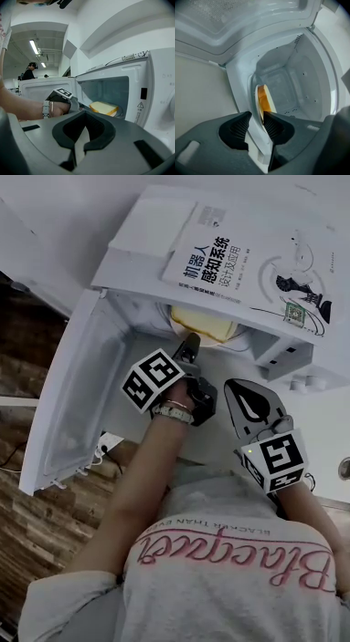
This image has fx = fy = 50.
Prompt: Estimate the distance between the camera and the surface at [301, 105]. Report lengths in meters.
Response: approximately 0.265 m

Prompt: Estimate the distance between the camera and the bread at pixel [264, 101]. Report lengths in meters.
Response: approximately 0.122 m

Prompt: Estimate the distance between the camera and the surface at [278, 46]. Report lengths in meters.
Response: approximately 0.102 m

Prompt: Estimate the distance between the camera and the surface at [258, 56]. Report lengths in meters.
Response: approximately 0.155 m

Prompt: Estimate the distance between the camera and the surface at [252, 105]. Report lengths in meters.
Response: approximately 0.118 m

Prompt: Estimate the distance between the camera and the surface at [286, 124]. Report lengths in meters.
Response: approximately 0.050 m

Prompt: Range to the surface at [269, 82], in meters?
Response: approximately 0.351 m

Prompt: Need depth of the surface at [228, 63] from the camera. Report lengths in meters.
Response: approximately 0.101 m

